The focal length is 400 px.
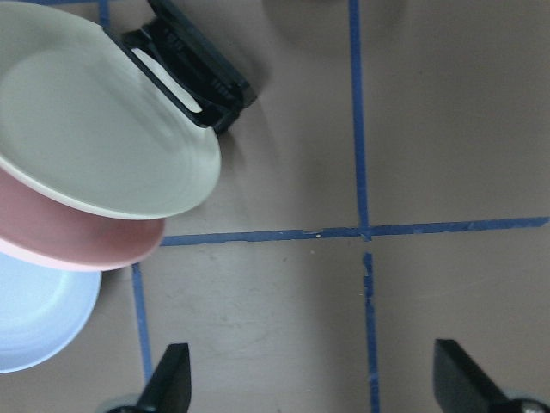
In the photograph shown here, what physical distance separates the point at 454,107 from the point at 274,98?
17.8cm

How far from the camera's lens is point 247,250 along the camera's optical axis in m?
0.415

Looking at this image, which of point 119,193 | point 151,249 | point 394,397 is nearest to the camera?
point 119,193

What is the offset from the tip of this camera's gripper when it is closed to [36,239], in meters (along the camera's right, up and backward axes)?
(-0.167, 0.037, -0.094)

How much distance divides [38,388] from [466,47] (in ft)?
1.889

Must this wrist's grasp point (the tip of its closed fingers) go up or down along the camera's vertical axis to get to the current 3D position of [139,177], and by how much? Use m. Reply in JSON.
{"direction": "up", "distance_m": 0.081}

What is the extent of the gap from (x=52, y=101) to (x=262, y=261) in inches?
9.29

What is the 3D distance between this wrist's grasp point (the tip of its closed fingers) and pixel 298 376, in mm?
297

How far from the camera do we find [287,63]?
0.392 meters

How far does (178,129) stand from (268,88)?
3.87 inches

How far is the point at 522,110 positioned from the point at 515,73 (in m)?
0.037

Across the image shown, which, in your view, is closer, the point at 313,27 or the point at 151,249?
the point at 151,249

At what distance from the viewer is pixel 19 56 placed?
11.69 inches

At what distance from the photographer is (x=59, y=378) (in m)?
0.438

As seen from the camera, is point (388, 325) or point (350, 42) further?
point (388, 325)

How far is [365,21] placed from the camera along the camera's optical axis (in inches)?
15.17

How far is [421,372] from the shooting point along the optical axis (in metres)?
0.427

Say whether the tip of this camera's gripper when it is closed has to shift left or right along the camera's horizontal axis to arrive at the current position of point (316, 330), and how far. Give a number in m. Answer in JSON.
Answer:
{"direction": "right", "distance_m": 0.029}

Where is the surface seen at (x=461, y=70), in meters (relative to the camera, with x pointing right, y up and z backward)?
(0.181, 0.134, -0.389)

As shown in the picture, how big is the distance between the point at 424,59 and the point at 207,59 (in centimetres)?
20.9

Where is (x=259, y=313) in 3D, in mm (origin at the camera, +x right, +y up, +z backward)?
(-18, -112, -423)

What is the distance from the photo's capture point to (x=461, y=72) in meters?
0.390

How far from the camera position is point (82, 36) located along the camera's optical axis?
34.3cm

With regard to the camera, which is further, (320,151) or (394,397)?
(394,397)

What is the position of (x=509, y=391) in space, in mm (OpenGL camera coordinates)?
(250, -198, -427)

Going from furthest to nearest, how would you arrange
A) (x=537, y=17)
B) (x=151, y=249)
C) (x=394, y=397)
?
(x=394, y=397)
(x=537, y=17)
(x=151, y=249)

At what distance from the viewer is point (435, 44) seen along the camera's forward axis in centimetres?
38.7
